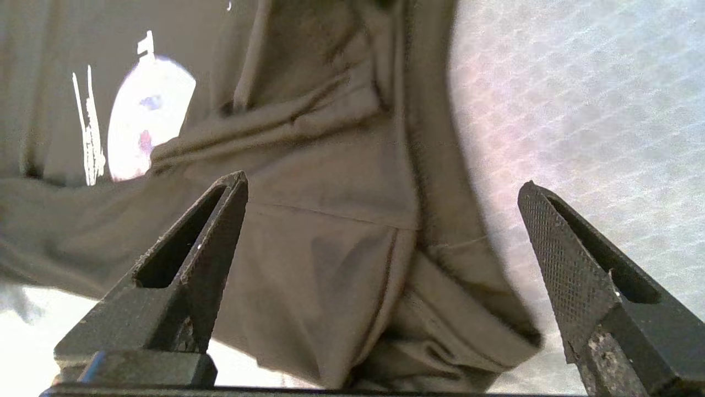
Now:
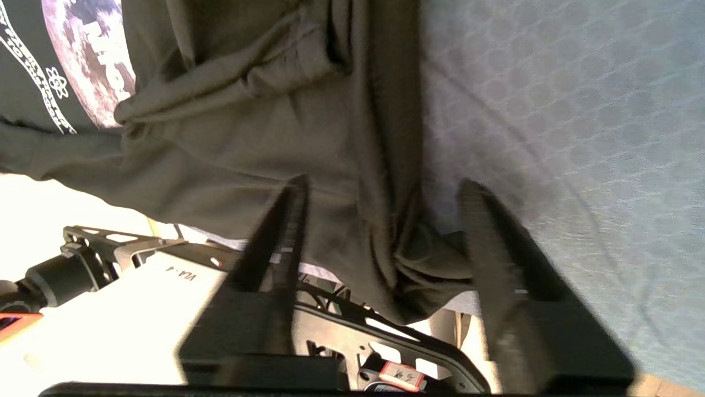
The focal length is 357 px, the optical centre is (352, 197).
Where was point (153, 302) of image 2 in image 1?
out of view
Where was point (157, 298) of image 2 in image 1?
out of view
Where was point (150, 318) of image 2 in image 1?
out of view
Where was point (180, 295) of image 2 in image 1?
out of view
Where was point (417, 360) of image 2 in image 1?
out of view
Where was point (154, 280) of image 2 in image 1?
out of view
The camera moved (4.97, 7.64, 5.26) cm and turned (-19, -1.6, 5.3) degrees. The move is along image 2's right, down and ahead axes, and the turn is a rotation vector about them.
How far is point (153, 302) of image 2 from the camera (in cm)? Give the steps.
In image 1: out of view, so can't triangulate
Depth ≈ 43.6 cm
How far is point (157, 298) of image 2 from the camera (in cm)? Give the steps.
In image 1: out of view, so can't triangulate
Depth ≈ 44.2 cm
